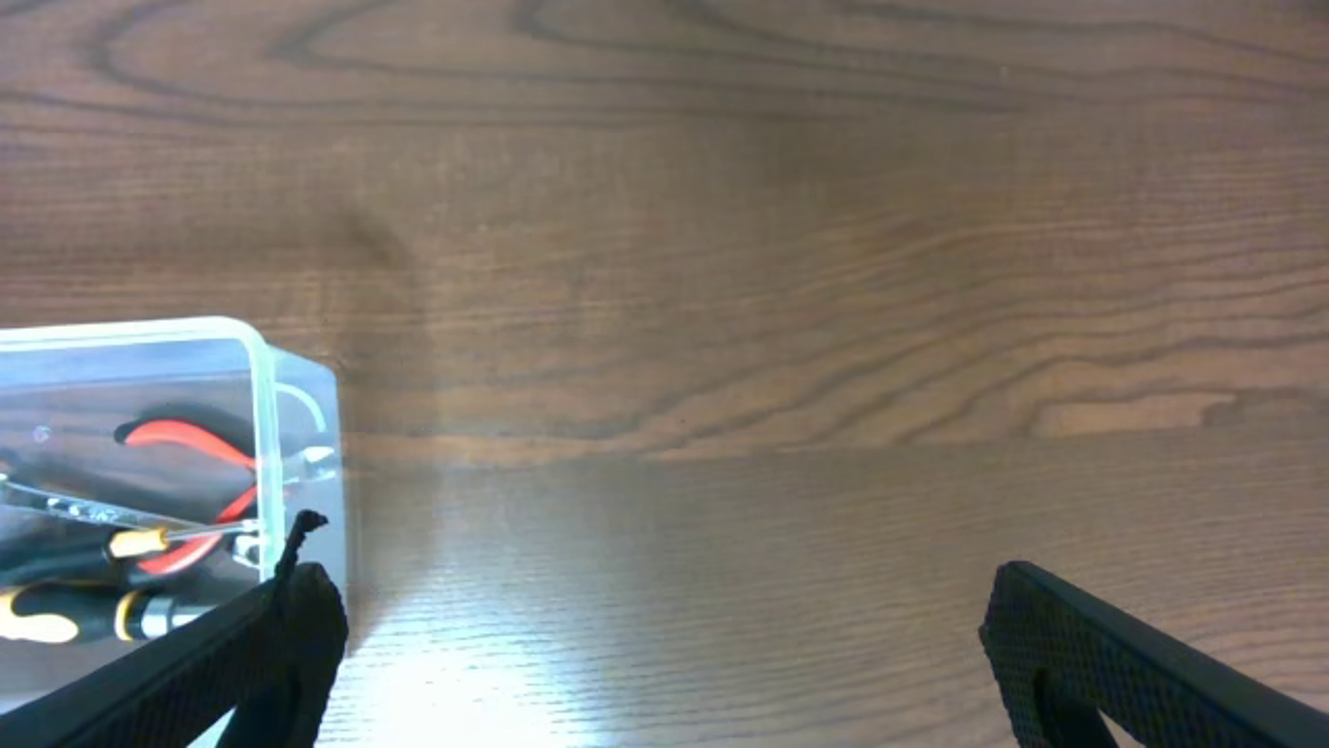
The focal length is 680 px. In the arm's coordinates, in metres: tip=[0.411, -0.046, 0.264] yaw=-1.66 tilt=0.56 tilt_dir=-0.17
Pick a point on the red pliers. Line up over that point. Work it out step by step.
Red pliers: pixel (154, 433)
Going straight down, the gripper lands at: (634, 500)
Gap right in the image ≈ -0.253 m
Gap up in the image ≈ 0.034 m
Image right, in the arm's axes = (cos(yaw), sin(yaw)) = (cos(-1.66), sin(-1.66)) = (-0.089, -0.996)
Image up, in the arm's axes = (-sin(yaw), cos(yaw)) = (0.996, -0.089)
Move = gap right · image right + gap up · image up = -0.253 · (-0.089, -0.996) + 0.034 · (0.996, -0.089) = (0.056, 0.249) m
Target = tip + move = (0.411, -0.046) + (0.056, 0.249) = (0.467, 0.203) m
Distance to move = √(0.056² + 0.249²) = 0.255 m
Lined up already (within 0.02 m)? 0.255 ≥ 0.02, so no
